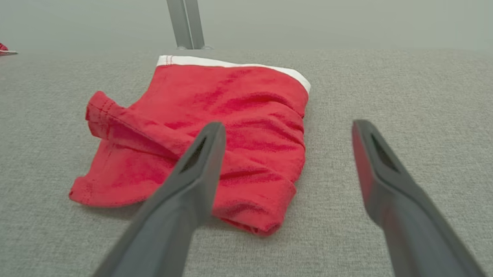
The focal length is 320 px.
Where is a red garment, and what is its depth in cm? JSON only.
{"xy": [252, 97], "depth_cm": 28.2}
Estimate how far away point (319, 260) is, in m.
0.20
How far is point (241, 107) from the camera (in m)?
0.28
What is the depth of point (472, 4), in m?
0.76
